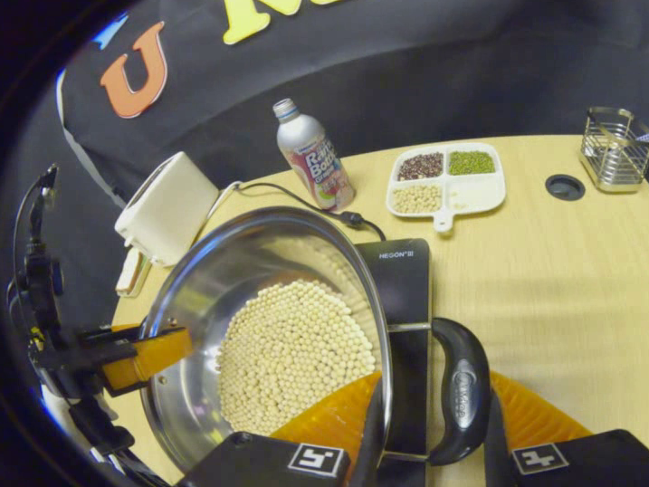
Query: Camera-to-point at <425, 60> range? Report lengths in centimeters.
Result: 39.1 centimeters
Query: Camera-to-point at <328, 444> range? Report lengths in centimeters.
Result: 7.9 centimeters
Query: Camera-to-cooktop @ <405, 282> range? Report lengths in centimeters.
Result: 23.7 centimeters
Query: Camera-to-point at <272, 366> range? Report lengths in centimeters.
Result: 22.8 centimeters
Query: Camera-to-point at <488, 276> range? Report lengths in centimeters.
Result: 24.2 centimeters
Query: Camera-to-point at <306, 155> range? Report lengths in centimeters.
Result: 35.4 centimeters
